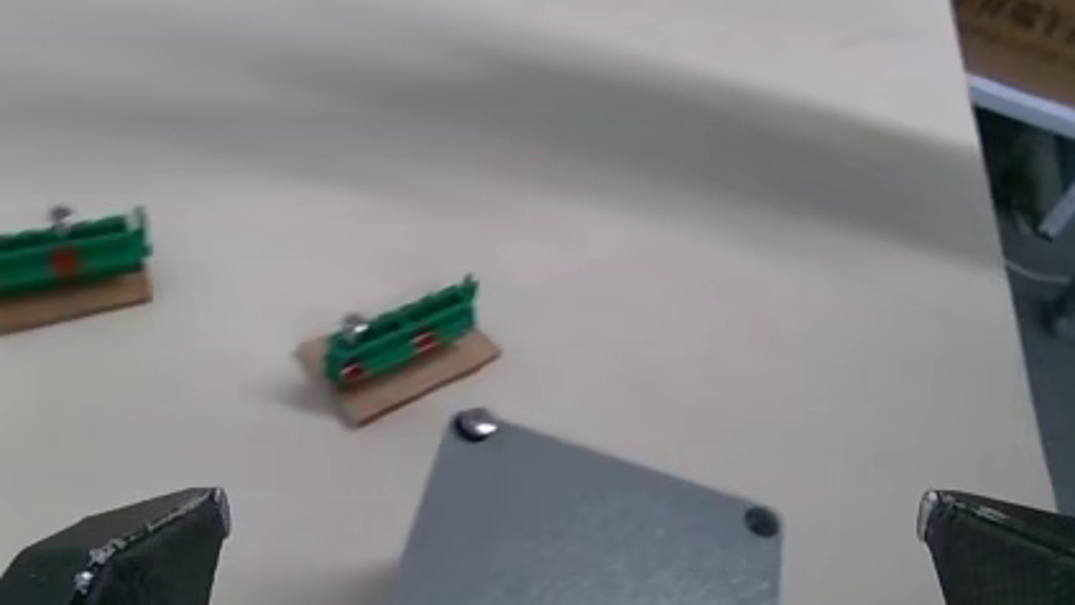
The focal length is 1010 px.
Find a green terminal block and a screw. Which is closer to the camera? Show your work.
Green terminal block: pixel (381, 343), depth ≈ 25.7 cm
Screw: pixel (476, 425), depth ≈ 20.1 cm
Comparison: 20.1 < 25.7
Answer: screw
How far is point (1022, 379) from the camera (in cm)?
34.0
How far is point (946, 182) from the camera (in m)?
0.404
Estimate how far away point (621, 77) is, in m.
0.397
